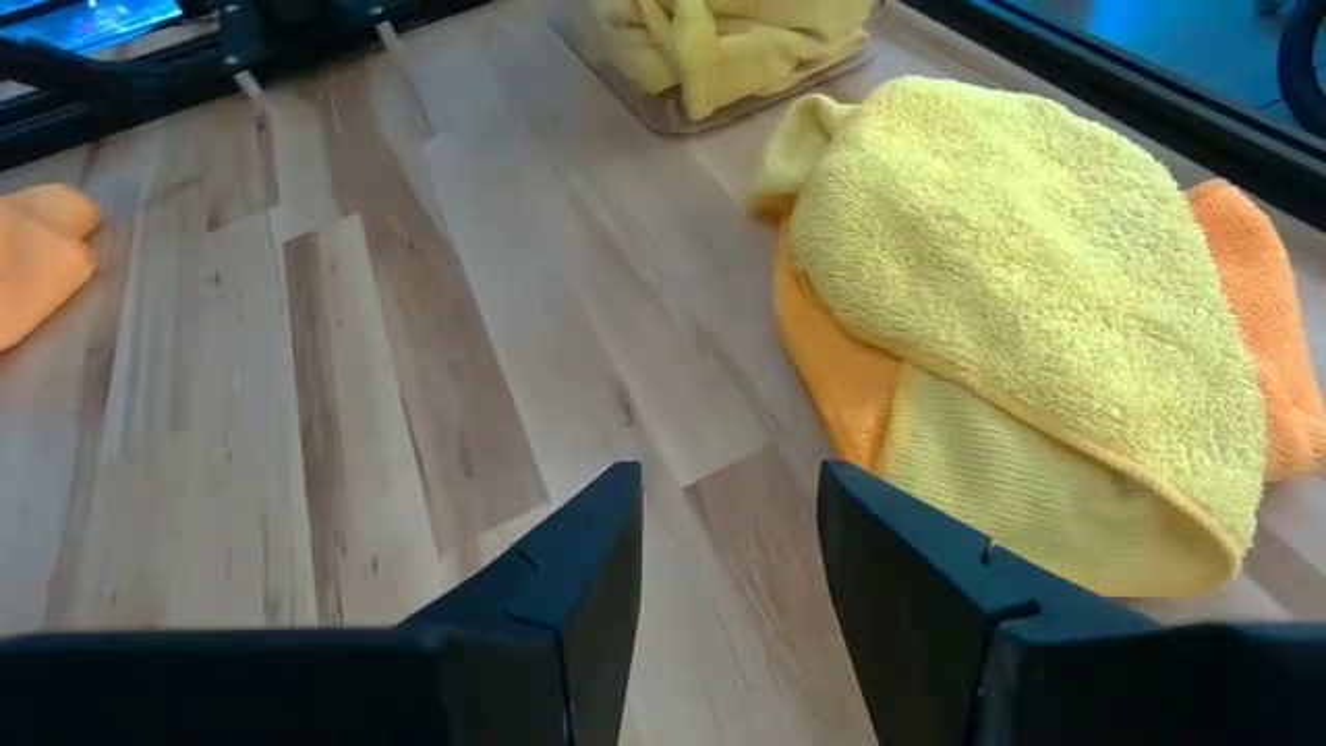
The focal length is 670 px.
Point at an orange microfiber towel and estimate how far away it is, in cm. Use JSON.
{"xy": [1250, 255], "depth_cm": 23.6}
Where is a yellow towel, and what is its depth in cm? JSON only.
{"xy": [997, 247], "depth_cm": 22.6}
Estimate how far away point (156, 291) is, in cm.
36.2
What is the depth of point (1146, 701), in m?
0.04
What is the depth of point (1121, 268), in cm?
22.0
